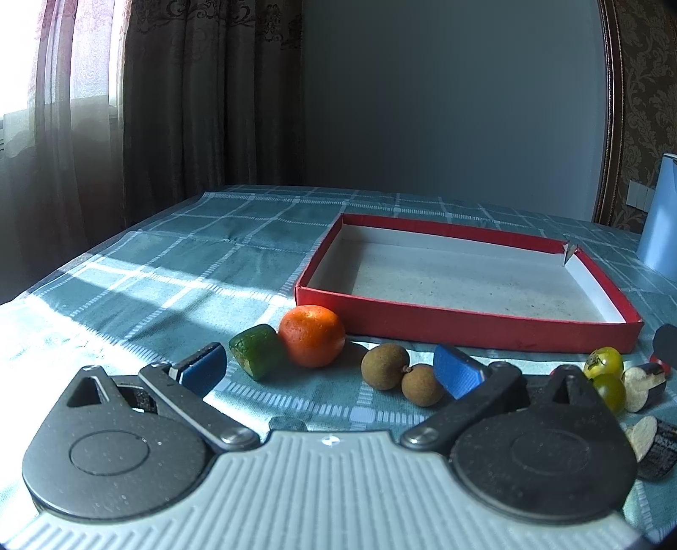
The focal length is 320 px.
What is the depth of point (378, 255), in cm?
35.3
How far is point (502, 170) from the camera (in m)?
1.029
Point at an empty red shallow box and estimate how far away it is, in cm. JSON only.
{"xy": [466, 328], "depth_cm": 20.5}
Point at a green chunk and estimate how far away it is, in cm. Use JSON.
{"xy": [257, 356], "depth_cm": 17.9}
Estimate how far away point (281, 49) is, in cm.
105.2
